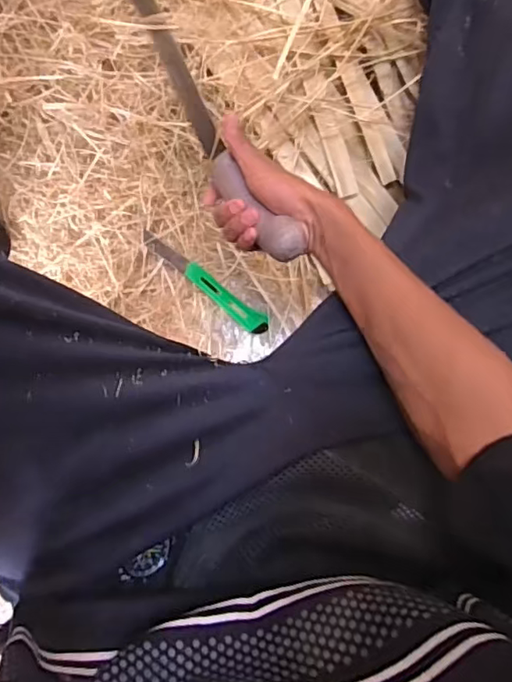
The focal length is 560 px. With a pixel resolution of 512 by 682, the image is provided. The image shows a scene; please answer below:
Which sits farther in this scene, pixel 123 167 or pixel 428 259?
pixel 123 167

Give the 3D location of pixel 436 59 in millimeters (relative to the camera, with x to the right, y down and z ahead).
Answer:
(185, -299, 578)

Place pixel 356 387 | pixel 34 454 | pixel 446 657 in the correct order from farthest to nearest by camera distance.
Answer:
pixel 356 387 → pixel 34 454 → pixel 446 657

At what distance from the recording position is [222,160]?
500 mm

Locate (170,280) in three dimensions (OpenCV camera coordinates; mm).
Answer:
(-120, -88, 742)

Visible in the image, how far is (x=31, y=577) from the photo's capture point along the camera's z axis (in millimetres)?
379

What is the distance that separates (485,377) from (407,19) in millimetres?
521

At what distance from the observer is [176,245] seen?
0.72 m

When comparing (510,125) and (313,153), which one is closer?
(510,125)

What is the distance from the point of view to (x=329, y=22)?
0.67m

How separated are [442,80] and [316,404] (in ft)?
1.22

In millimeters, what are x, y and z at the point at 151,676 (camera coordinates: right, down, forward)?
(-55, 164, 297)

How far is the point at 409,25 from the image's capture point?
0.68 meters

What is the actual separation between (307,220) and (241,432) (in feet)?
0.61

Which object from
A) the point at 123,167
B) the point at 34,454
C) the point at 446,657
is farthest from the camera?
the point at 123,167

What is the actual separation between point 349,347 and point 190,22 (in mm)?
457

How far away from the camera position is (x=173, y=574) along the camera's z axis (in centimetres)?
40.4

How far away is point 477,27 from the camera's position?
568 millimetres

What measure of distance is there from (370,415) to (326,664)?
188mm

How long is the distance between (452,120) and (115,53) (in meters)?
0.40

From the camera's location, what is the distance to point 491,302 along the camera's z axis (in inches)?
18.92

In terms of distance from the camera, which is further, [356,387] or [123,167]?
[123,167]

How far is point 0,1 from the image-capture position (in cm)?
63.3
